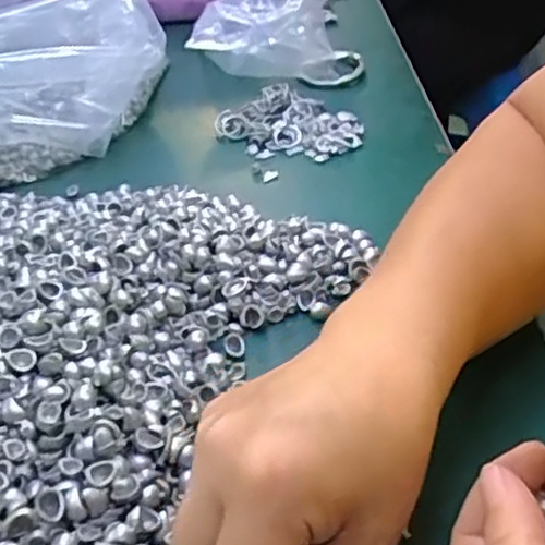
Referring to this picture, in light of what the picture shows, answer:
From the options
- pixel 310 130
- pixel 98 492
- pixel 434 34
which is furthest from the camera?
pixel 434 34

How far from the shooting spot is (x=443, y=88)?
1.136 m

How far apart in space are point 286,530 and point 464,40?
1.017 metres

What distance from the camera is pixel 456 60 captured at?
110.5 centimetres

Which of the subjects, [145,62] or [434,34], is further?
[434,34]

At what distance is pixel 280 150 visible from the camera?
0.519 meters

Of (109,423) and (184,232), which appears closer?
(109,423)

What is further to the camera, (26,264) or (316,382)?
(26,264)

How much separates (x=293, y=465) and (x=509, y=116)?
22.8 centimetres

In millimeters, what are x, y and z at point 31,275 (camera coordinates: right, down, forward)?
(-124, 1, 365)

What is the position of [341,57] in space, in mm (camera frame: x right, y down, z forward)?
(60, -188, 612)

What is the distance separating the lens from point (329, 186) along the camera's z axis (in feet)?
1.580

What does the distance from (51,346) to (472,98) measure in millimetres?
1015

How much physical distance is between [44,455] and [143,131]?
33.7 cm

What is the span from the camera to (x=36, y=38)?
58.2cm

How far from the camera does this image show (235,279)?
390 millimetres

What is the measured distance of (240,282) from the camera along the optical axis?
15.26 inches

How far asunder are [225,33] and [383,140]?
0.163m

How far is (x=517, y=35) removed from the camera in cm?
111.9

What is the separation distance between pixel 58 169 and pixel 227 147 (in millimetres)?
126

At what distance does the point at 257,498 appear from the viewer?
0.684 ft

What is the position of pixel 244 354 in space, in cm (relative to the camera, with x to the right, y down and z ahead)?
(-1.4, 4.1, 35.9)

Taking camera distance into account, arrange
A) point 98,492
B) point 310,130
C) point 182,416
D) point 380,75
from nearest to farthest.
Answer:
point 98,492 → point 182,416 → point 310,130 → point 380,75
